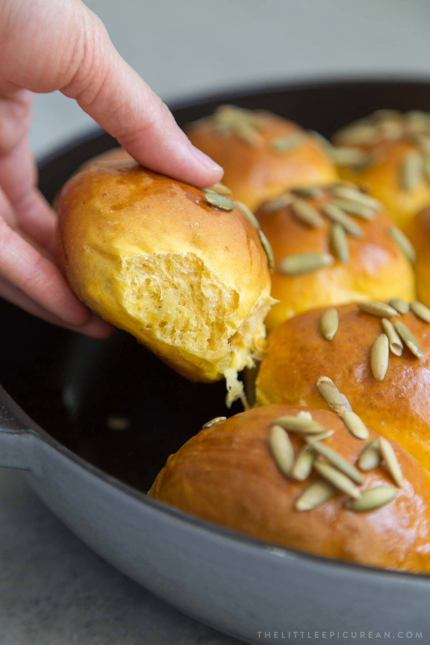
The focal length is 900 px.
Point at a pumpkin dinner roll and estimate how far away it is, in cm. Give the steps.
Location: (167, 267)
Edge pixels: (74, 176), (258, 354)
Span in the image = sqrt((258 - 74)^2 + (354 - 176)^2) = 256 px
Real span ≈ 7.3 cm
Depth = focal length * real span / span in the image = 900 * 7.3 / 256 = 25.7 cm
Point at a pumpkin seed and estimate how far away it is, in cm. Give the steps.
Location: (338, 462)
Edge pixels: (313, 442), (363, 481)
Span in the image = sqrt((363 - 313)^2 + (481 - 442)^2) = 63 px
Real span ≈ 1.6 cm
Depth = focal length * real span / span in the image = 900 * 1.6 / 63 = 22.9 cm
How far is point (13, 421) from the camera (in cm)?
23.3
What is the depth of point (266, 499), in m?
0.22
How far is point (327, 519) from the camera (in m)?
0.22
